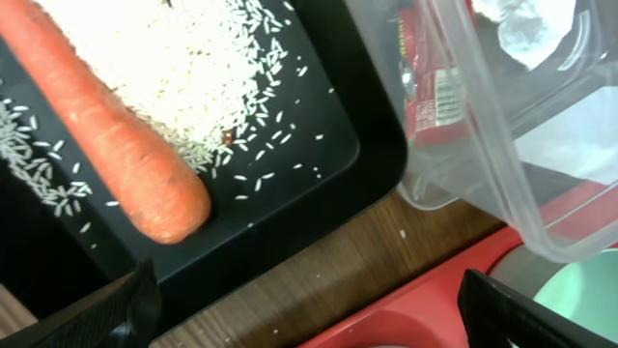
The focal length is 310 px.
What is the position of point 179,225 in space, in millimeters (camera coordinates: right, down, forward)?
(-61, 24, 146)

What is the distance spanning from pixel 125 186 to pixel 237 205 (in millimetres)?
61

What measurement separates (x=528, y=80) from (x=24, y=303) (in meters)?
0.296

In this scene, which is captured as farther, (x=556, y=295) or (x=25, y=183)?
(x=556, y=295)

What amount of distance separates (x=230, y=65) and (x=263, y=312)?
0.154 meters

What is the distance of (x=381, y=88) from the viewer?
14.8cm

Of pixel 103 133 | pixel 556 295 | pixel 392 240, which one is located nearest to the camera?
pixel 103 133

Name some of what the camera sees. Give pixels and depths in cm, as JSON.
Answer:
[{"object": "carrot", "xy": [106, 135], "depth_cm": 13.6}, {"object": "black tray", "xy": [319, 145], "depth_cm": 18.7}]

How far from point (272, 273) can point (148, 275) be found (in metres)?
0.117

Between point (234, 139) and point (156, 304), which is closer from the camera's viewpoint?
point (156, 304)

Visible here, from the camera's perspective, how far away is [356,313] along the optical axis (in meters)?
0.218

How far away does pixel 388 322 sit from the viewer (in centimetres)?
22.5

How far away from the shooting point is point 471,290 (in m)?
0.088

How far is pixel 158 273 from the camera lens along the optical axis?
0.182m

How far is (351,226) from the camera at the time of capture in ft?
0.675

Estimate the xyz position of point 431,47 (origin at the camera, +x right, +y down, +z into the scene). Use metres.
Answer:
(0.065, -0.068, 0.166)

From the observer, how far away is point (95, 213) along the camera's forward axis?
16.8cm

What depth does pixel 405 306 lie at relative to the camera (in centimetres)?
22.5
